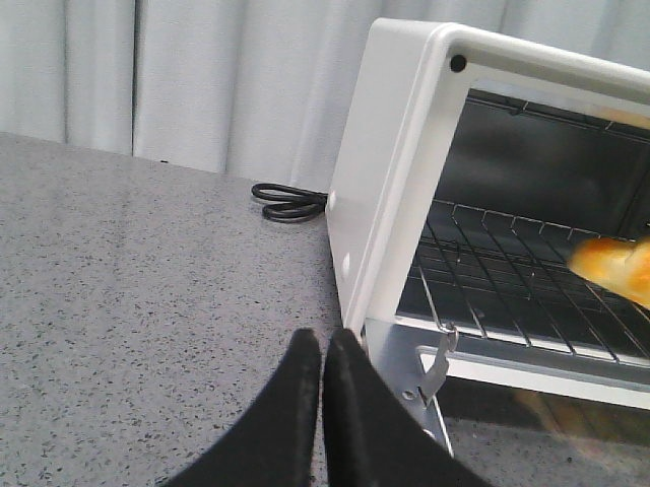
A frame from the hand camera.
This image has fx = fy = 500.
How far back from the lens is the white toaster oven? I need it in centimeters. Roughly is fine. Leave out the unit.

48

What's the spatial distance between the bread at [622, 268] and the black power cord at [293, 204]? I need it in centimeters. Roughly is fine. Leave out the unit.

32

